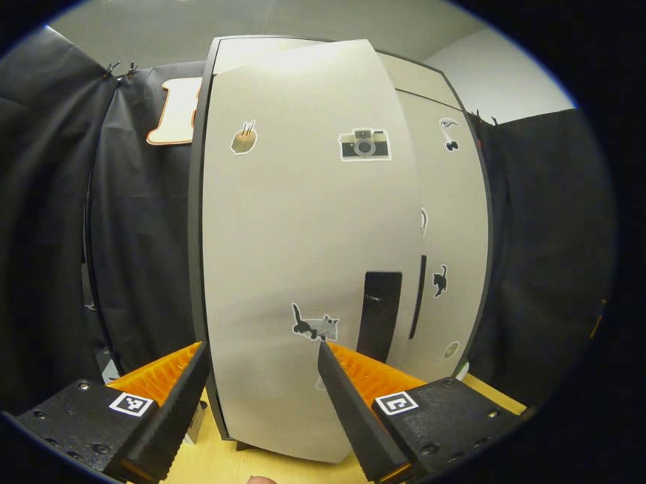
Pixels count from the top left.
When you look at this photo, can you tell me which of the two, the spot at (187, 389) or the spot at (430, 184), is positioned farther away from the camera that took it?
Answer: The spot at (430, 184)
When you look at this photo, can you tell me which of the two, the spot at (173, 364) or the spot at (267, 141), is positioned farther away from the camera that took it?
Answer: The spot at (267, 141)
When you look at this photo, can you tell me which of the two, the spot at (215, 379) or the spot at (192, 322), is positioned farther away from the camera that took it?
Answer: The spot at (192, 322)
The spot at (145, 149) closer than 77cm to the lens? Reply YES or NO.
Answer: YES
